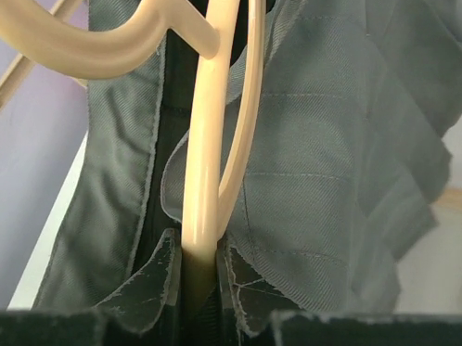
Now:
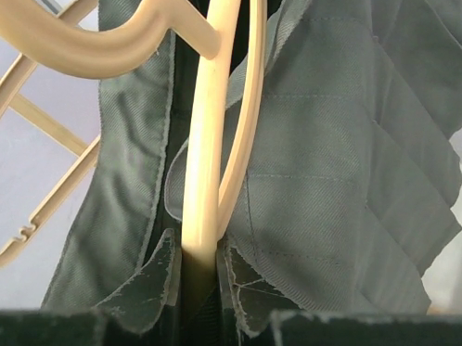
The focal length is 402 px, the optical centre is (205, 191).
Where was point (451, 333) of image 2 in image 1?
on the gripper
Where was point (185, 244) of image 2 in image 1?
moved
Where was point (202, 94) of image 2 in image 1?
moved
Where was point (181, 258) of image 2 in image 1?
on the gripper
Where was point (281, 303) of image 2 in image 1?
on the gripper
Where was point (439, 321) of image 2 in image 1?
on the gripper
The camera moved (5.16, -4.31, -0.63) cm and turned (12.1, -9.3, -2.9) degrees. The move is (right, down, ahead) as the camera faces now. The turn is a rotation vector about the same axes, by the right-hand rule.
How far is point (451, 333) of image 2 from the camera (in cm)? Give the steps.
Same point in image 1: it moves with the camera, so can't triangulate
Depth by eye ≈ 3.3 cm
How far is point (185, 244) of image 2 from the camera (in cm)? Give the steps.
Same point in image 1: it moved, so can't triangulate
Depth by eye ≈ 12.1 cm
